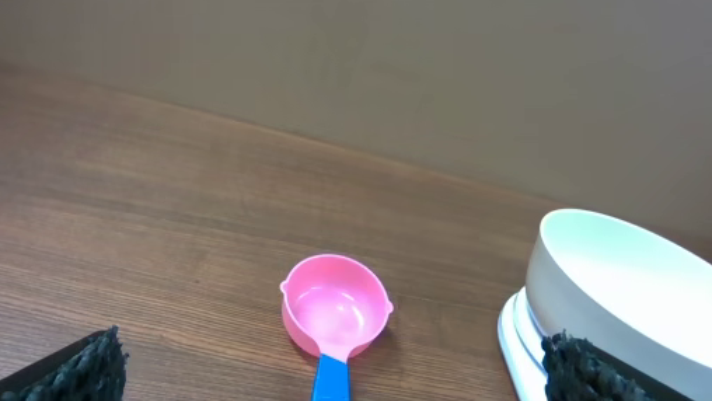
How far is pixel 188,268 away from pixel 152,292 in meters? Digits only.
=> 0.036
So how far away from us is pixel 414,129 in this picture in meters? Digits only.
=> 0.616
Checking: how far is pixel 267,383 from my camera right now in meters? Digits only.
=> 0.279
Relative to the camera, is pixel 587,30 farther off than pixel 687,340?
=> Yes
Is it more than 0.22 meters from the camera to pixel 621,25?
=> Yes
